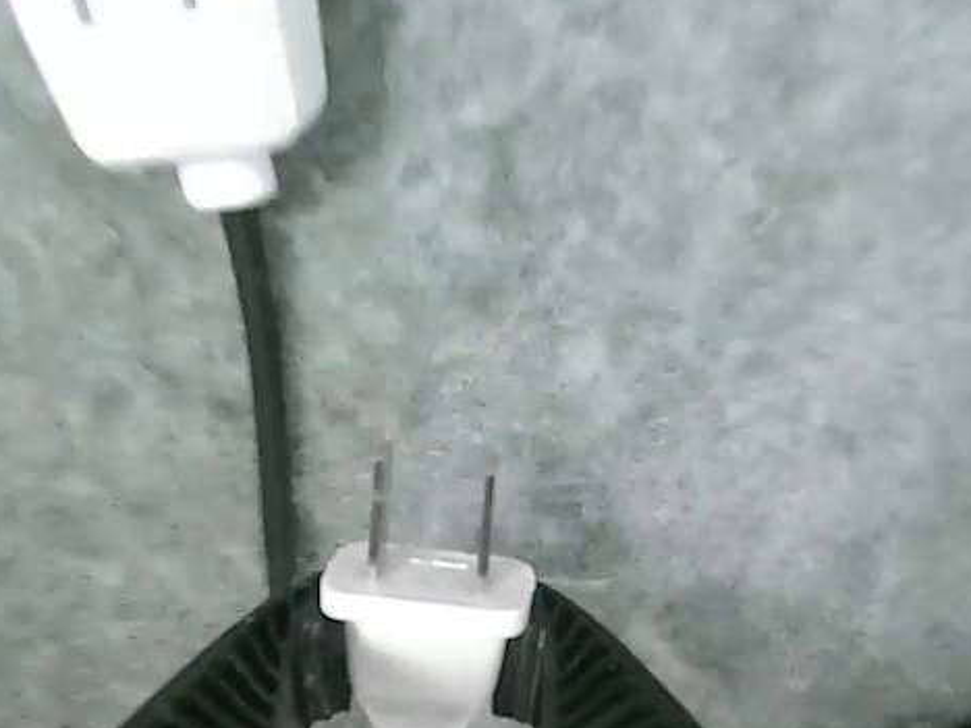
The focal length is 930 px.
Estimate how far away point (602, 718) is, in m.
0.101
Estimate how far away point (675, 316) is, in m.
0.129
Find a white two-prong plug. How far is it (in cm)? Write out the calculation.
Position in the image: (432, 617)
Endpoints: (322, 611), (496, 679)
Span in the image = sqrt((496 - 322)^2 + (679 - 611)^2) = 187 px
True span ≈ 2.4 cm
Distance from the camera = focal length * true span / span in the image = 930 * 2.4 / 187 = 11.9 cm
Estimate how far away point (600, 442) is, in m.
0.140
